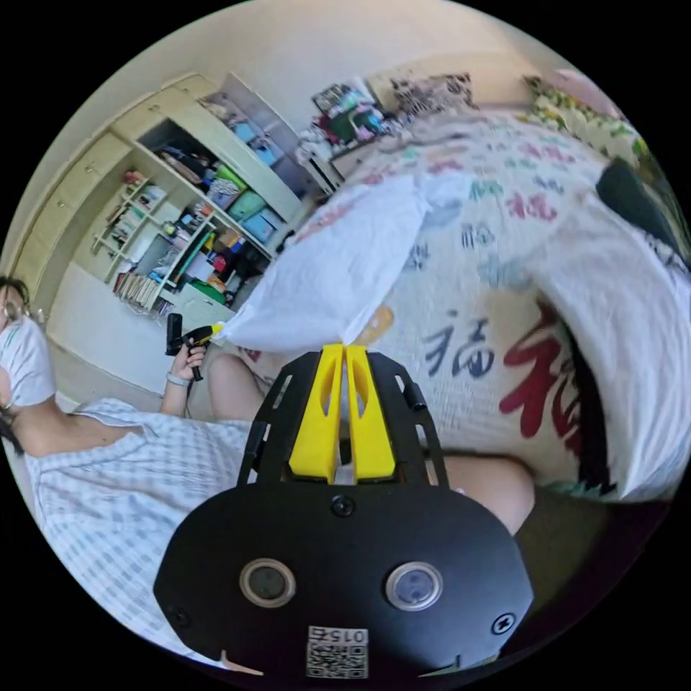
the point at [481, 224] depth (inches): 12
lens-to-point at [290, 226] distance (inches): 86
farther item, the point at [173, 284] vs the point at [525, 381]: point at [173, 284]
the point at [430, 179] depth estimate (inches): 17
